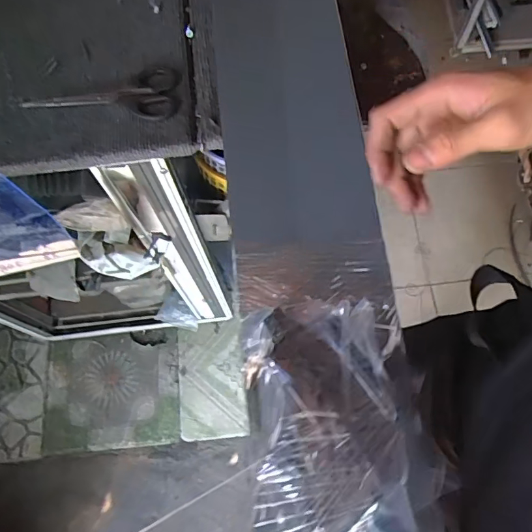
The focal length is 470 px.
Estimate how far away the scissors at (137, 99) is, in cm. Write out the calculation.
Edge pixels: (19, 101), (179, 101)
Actual span across the line of sight: about 17.2 cm
Span in the image = 179 - 19 = 160 px
Depth = focal length * actual span / span in the image = 470 * 17.2 / 160 = 50.5 cm
